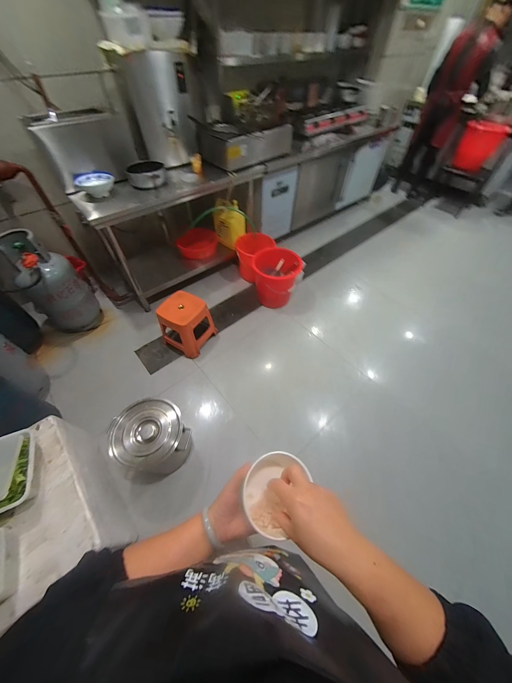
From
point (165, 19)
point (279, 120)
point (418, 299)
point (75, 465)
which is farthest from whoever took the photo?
point (279, 120)

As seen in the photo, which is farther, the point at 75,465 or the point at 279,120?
the point at 279,120

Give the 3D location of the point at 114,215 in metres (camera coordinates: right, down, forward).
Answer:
(-0.767, -0.679, 1.294)

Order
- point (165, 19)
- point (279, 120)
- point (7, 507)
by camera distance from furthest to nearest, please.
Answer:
point (279, 120) → point (165, 19) → point (7, 507)

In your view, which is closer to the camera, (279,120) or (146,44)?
(146,44)

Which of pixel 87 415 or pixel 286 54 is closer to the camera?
pixel 87 415

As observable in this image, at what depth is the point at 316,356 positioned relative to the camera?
1676 millimetres

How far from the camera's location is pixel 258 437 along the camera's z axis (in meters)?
1.384

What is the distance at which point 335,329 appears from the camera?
1784 millimetres

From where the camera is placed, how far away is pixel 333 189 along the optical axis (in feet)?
7.436

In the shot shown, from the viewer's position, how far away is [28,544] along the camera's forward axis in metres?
0.779

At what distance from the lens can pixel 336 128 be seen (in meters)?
1.978

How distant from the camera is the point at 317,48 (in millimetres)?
1867

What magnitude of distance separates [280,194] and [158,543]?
214.4cm

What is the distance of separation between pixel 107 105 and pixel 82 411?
1757mm

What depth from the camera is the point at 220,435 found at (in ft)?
4.504

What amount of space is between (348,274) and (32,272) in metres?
2.176

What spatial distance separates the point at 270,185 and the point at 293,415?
5.401 ft

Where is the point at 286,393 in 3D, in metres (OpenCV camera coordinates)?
(0.195, 0.327, 1.505)

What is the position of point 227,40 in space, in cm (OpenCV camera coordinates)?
(-18.0, -187.7, 148.9)

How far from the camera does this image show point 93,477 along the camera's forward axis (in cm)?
99.8

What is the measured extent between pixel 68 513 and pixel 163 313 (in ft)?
3.145

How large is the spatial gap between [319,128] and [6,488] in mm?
2853
